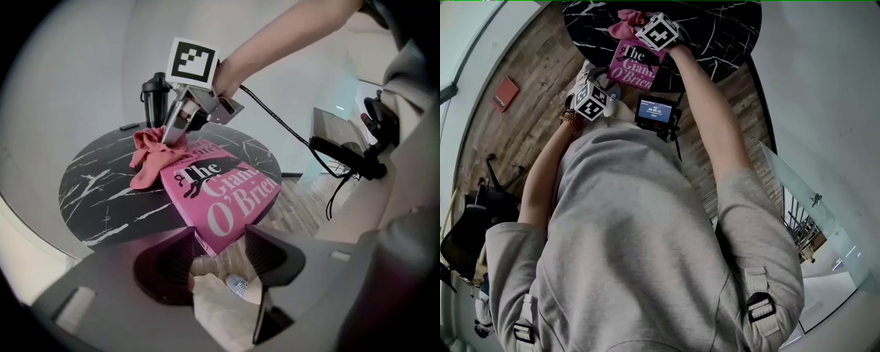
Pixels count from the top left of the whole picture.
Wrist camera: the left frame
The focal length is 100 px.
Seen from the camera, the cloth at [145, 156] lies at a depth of 7.0 inches.
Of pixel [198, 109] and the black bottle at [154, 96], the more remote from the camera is the black bottle at [154, 96].
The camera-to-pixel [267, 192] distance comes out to 6.3 inches.
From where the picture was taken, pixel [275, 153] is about 48.6 inches away.
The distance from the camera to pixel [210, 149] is 9.9 inches.
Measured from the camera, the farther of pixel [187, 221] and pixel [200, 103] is pixel [200, 103].
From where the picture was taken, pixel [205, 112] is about 7.3 inches away.
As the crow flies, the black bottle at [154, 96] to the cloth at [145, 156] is 8.2 inches.
